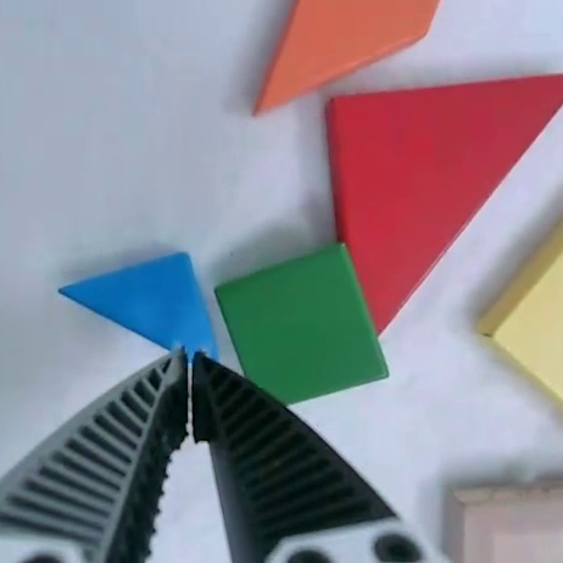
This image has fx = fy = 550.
Query: Planning a pinch grasp on the green square: how wide is it?
Result: 3.3 cm
Query: Estimate depth: the green square.
Result: 13.4 cm
Query: What depth would a depth sensor at the camera report for the light blue triangle?
Result: 13.4 cm
